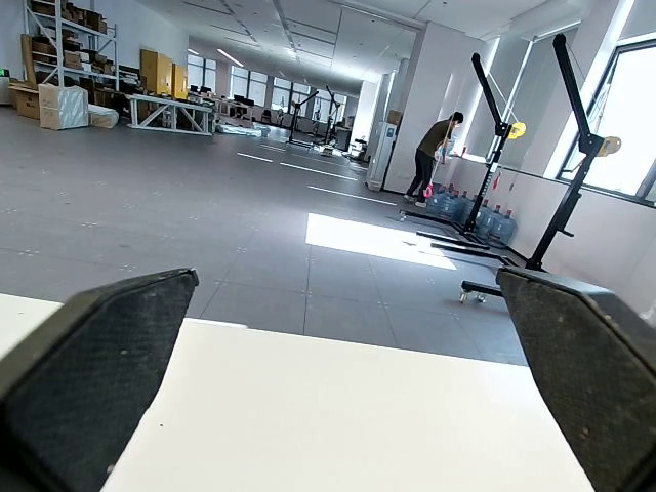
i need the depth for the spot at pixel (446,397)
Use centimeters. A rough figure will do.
34 centimeters.
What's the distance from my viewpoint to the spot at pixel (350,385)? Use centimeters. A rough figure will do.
33 centimeters.
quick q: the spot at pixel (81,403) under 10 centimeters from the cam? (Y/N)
Y.
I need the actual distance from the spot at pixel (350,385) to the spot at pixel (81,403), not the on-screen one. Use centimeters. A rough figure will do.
30 centimeters.
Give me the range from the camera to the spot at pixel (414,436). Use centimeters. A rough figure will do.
29 centimeters.
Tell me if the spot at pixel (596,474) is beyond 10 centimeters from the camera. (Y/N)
N.
